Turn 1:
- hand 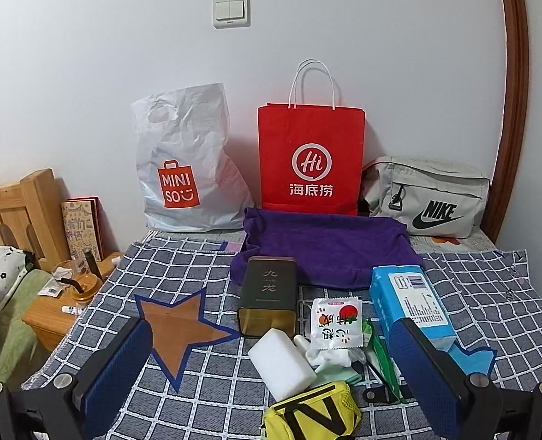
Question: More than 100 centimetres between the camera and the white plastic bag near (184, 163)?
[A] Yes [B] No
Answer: B

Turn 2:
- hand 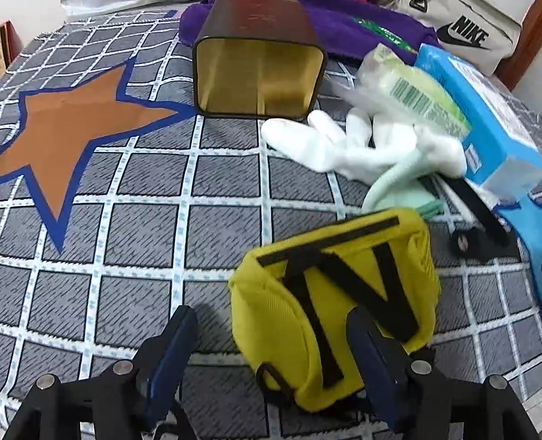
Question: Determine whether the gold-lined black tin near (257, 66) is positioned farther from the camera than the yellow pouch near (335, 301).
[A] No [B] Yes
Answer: B

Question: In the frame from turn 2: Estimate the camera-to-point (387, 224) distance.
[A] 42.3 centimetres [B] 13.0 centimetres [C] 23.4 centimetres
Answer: B

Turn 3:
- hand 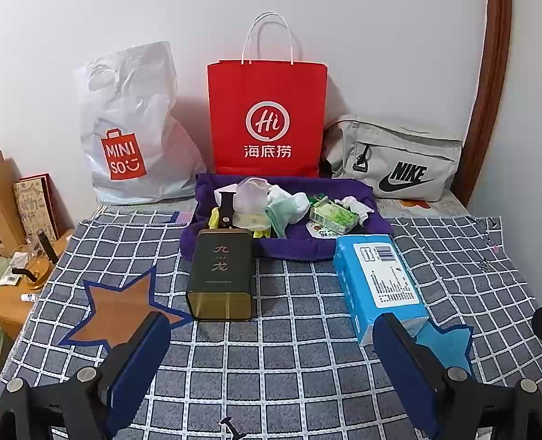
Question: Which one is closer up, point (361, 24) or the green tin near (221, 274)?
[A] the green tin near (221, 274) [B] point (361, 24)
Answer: A

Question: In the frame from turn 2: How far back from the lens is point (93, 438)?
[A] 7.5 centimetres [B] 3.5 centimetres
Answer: A

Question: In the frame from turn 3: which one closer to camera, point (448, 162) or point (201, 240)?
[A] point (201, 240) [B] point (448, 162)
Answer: A

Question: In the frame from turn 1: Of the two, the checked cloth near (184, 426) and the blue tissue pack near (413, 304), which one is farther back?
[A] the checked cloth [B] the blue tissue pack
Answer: B

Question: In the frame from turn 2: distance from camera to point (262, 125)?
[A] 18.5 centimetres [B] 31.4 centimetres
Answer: A

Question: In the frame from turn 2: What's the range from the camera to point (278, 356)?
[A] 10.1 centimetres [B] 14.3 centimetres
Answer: A

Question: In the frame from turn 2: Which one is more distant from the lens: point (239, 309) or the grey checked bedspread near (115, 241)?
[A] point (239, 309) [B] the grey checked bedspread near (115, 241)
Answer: B

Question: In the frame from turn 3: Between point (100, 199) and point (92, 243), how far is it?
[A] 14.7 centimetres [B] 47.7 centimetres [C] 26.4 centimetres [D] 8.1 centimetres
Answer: A

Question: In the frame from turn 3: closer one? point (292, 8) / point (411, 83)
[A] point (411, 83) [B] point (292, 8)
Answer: B

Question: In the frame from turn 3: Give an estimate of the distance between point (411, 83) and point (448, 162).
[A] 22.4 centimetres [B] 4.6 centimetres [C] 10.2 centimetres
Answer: A

